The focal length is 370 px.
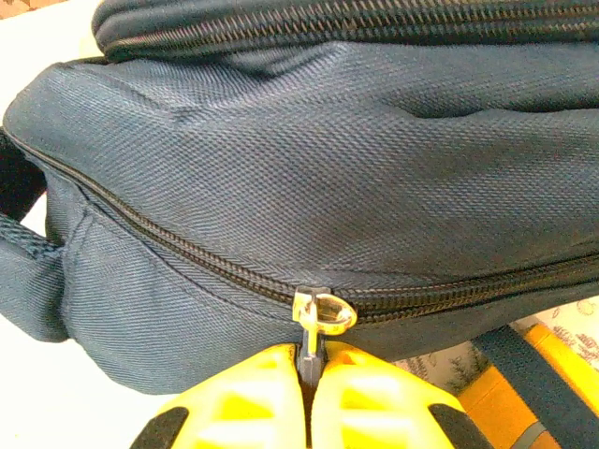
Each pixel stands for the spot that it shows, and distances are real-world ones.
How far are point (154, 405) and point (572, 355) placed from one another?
234mm

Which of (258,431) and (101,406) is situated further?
(101,406)

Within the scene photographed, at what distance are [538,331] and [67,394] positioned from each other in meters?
0.267

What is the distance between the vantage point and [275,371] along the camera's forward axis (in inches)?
2.98

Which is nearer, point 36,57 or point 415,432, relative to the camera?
point 415,432

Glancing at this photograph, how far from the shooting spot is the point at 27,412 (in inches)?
7.92

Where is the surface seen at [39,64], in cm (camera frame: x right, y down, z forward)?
(-27.7, -16.9, 38.2)

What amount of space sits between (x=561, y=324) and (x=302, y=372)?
21.0cm

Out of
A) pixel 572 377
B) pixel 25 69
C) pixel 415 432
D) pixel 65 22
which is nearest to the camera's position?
pixel 415 432

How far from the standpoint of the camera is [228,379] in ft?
0.239

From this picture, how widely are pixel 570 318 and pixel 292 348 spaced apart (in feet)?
0.689

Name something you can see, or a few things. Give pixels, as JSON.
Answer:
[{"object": "silver slider ring", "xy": [325, 313]}]

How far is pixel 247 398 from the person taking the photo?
6.8 centimetres

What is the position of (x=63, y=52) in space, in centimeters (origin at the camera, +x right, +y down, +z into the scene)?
(-25.9, -18.6, 39.1)

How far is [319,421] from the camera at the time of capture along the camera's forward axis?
0.195ft

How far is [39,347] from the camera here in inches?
8.73

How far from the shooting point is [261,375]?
7.4cm

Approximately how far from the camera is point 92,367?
8.40 inches
